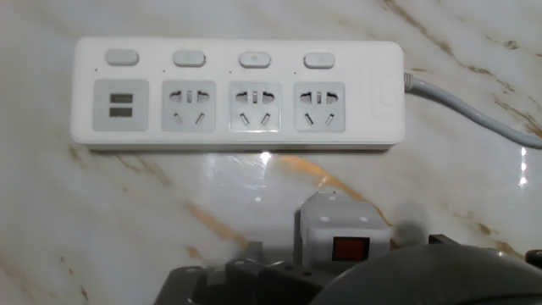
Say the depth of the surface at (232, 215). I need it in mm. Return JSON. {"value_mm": 267}
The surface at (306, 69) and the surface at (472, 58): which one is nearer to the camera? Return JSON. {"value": "surface at (306, 69)"}
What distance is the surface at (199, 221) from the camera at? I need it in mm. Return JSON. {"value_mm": 265}
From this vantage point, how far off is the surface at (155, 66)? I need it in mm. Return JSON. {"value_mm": 245}
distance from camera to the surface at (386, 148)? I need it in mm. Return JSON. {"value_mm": 264}
